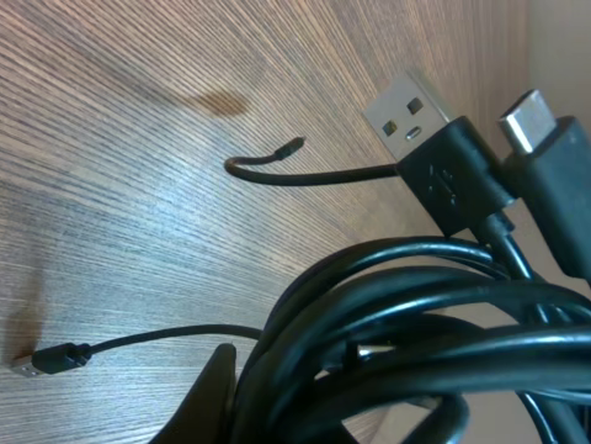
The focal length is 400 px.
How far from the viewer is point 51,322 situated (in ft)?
0.553

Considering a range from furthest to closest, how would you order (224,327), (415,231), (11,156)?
(415,231) → (224,327) → (11,156)

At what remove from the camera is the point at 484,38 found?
1.393ft

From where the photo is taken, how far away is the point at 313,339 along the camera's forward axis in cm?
8.2

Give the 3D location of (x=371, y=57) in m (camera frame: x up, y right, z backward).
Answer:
(0.113, 0.051, -0.280)

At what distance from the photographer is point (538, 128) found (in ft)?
0.459

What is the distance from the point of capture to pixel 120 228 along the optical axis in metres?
0.178

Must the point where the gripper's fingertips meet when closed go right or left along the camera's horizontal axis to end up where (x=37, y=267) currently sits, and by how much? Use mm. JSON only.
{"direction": "left", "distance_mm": 96}

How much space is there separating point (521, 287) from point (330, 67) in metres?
0.191

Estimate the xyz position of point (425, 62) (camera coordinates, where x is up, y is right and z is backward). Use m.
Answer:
(0.134, 0.108, -0.345)

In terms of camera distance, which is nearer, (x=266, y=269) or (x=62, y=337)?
(x=62, y=337)

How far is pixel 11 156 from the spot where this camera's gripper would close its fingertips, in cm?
11.3

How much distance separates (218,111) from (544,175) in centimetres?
13.9

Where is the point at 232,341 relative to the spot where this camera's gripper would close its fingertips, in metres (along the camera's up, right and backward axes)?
(-0.052, -0.036, -0.190)

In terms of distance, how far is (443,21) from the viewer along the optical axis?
0.342 metres

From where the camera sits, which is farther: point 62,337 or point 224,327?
point 224,327

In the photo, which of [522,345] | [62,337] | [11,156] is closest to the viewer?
[522,345]

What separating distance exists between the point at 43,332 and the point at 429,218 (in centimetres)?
45.3

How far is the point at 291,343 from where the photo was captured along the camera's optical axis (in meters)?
0.081

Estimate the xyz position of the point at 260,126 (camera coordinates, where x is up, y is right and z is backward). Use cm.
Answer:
(5.3, -2.0, -22.3)

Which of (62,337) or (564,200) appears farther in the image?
(62,337)

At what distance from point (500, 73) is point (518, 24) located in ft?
0.181

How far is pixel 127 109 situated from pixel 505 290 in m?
0.147

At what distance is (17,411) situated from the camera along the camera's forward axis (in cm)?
17.2

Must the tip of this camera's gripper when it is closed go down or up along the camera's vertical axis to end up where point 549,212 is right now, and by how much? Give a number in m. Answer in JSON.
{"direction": "up", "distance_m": 0.037}

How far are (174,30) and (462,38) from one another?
0.313 m

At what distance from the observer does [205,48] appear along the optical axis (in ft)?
0.579
